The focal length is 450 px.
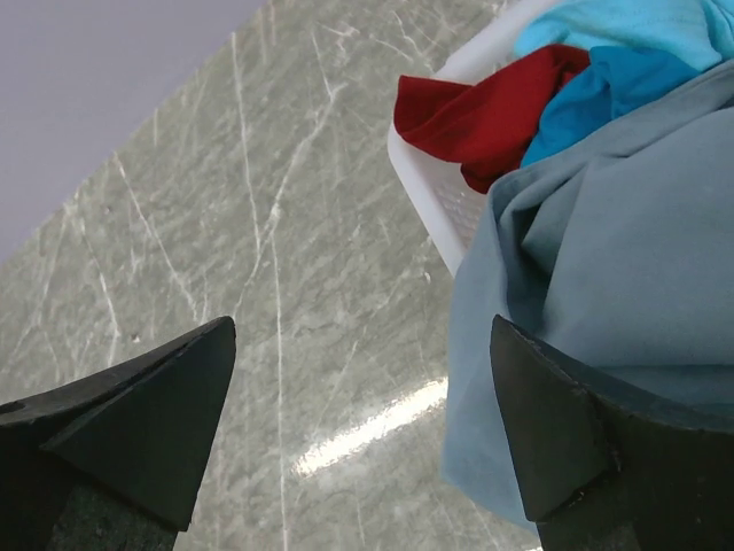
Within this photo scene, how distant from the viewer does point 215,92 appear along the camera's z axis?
55.5cm

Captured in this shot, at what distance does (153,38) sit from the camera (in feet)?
1.75

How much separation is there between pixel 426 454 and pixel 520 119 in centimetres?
24.5

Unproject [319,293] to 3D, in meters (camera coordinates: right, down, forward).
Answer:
(-0.053, 0.018, 0.418)

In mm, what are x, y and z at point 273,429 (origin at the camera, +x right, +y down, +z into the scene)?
(-94, 143, 410)

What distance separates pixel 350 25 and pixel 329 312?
30.5 centimetres

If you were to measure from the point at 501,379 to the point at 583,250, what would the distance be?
0.08 meters

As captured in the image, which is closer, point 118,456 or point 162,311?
point 118,456

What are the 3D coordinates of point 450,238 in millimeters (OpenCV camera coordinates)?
(42, -20, 258)

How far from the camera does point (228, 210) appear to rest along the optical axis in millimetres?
498

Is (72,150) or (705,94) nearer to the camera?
(705,94)

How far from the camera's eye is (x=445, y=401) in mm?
344

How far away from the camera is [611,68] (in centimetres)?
22.5

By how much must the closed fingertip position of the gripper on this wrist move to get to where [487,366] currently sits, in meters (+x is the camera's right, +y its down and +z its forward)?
(0.051, 0.020, 0.037)

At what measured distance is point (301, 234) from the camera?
17.47 inches

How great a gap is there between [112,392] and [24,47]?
58.9 cm

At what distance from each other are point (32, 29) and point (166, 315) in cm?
33.5

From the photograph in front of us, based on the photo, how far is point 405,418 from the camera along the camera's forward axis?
1.166 feet

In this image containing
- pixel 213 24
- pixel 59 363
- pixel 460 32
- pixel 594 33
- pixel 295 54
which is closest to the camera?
pixel 594 33

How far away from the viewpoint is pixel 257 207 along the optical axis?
1.571 ft

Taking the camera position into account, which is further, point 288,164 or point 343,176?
point 288,164

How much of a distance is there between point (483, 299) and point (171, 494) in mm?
155

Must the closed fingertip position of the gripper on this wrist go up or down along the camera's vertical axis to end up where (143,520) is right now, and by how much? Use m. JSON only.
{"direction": "down", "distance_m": 0.033}

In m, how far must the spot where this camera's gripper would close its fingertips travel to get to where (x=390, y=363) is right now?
0.23

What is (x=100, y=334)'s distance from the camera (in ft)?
1.83

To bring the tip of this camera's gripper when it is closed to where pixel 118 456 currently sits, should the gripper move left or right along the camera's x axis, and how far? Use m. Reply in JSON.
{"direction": "left", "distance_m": 0.043}

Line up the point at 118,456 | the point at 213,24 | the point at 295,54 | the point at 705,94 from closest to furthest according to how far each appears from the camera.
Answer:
the point at 118,456, the point at 705,94, the point at 295,54, the point at 213,24
